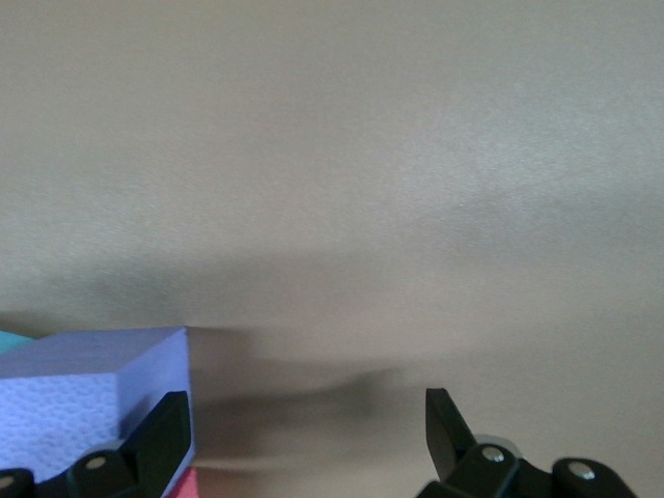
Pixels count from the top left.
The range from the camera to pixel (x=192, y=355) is 18.1cm.
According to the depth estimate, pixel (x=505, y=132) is 17.3cm from the camera.
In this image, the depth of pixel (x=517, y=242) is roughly 17.5cm.
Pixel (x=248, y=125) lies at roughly 17.6cm from the camera.
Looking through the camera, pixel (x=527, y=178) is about 17.3cm away.
